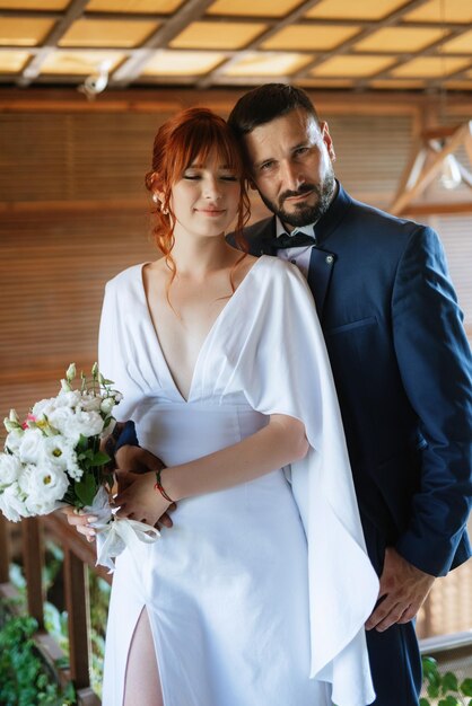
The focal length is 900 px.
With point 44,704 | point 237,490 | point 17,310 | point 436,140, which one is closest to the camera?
point 237,490

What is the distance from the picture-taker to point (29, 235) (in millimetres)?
7281

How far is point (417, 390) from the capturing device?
177 cm

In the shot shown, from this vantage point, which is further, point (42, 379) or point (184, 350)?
point (42, 379)

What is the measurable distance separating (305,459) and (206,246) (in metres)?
0.49

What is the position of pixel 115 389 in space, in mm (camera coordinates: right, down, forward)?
(-257, 78, 1925)

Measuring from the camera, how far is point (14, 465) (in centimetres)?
163

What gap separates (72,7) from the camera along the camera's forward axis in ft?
16.5

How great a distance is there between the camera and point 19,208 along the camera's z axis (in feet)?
23.5

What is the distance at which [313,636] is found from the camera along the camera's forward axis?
182cm

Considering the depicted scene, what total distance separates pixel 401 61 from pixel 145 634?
6111 mm

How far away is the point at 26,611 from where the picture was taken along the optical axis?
14.4ft

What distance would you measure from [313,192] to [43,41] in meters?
4.40

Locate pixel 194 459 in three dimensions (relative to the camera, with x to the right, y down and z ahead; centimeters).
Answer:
(-8, 21, 181)

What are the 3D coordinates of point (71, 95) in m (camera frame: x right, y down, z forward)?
(-1.30, -2.04, 7.12)

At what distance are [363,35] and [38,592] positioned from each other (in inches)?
165

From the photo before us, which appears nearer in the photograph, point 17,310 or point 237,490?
point 237,490

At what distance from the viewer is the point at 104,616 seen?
4.92m

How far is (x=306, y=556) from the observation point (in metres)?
1.87

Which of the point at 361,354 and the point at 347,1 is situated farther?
the point at 347,1

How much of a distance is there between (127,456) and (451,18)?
5.02 meters

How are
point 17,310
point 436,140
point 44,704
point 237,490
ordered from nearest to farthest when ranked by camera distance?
point 237,490
point 44,704
point 436,140
point 17,310

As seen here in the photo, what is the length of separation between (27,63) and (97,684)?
4432 millimetres
